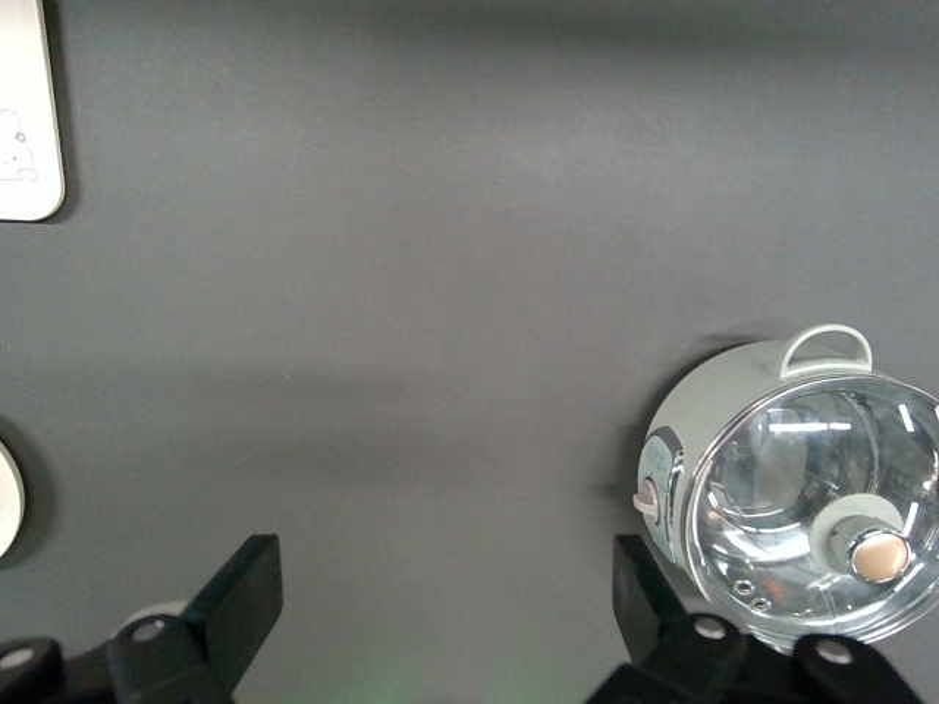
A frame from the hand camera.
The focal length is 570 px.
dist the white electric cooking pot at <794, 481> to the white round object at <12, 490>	0.77 m.
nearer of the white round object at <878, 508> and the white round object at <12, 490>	The white round object at <878, 508>.
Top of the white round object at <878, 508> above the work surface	0.15 m.
